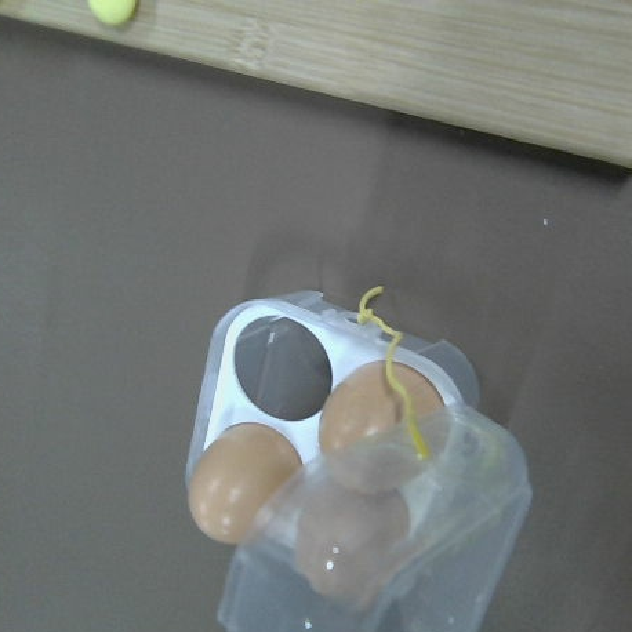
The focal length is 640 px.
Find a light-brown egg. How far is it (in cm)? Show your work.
Location: (250, 461)
Edges: (198, 526), (274, 431)
Apparent span = √((274 - 198)² + (526 - 431)²) = 122 px
Actual span ≈ 4.4 cm
Distance = focal length · actual span / apparent span = 640 · 4.4 / 122 = 23.1 cm
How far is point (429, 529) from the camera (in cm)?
16.5
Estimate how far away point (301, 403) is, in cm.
24.9
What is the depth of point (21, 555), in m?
0.366
